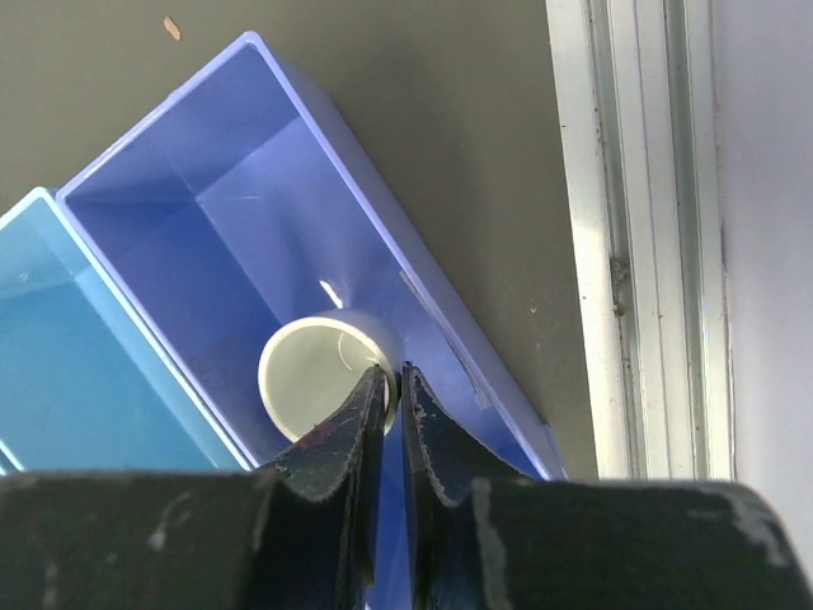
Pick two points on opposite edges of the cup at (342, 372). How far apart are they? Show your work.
Actual size ≈ 4.3 cm
Edge pixels: (258, 381), (399, 366)
Apparent size = √((399 - 258)² + (381 - 366)²) = 142 px
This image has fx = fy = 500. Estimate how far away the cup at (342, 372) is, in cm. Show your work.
Depth = focal length · actual size / apparent size = 500 · 4.3 / 142 = 15.1 cm
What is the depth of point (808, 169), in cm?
16.7
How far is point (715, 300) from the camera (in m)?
0.222
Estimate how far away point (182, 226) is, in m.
0.182
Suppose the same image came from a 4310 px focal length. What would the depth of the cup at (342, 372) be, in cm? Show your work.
Depth = focal length · actual size / apparent size = 4310 · 4.3 / 142 = 130.5 cm
